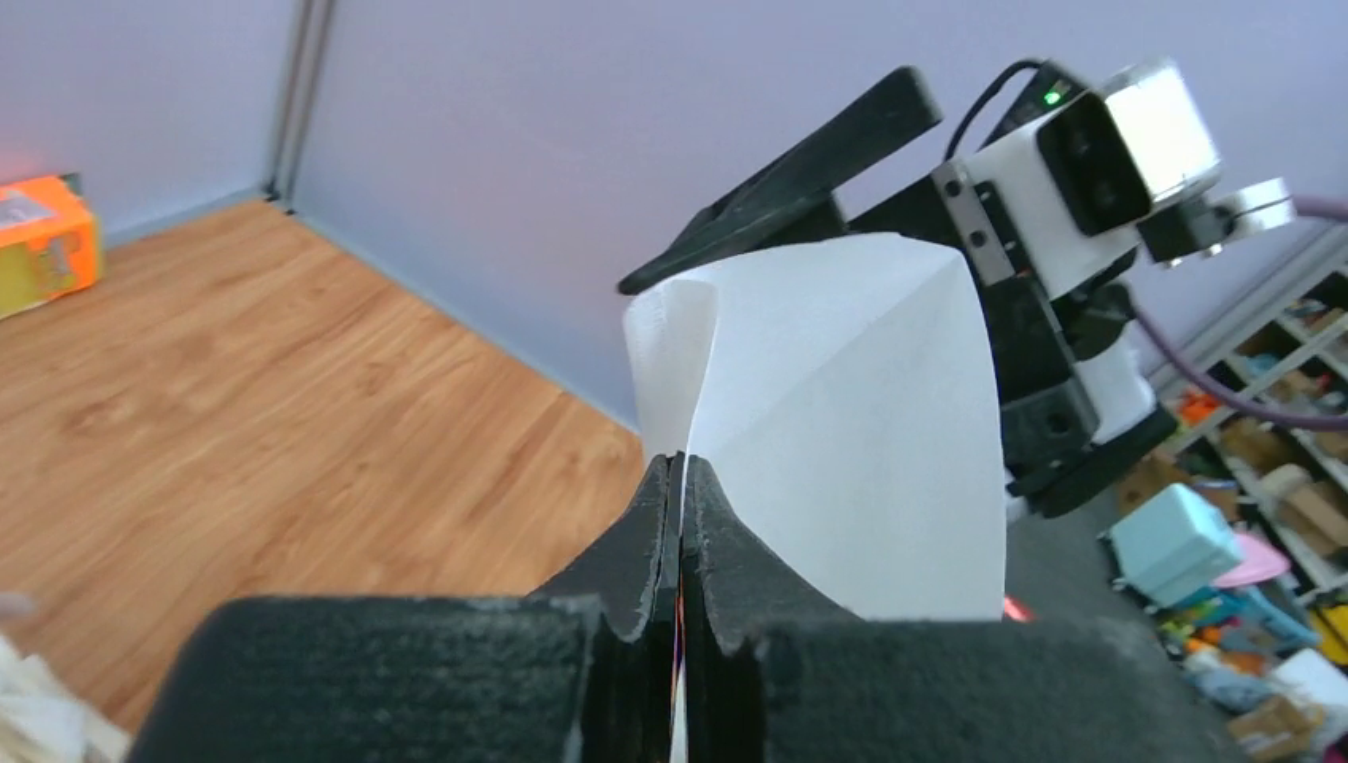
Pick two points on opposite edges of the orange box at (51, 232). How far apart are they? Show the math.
Real span ≈ 10.8 cm
Opposite edges: (51, 177), (51, 299)
Span in pixels = 299 - 177 = 122 px
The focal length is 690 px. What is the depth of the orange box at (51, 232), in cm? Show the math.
Depth = focal length · real span / span in pixels = 690 · 10.8 / 122 = 61.1 cm
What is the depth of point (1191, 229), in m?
0.200
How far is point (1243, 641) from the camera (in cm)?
314.0
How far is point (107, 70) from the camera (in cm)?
60.3
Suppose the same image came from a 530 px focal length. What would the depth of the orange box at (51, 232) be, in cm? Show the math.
Depth = focal length · real span / span in pixels = 530 · 10.8 / 122 = 46.9 cm
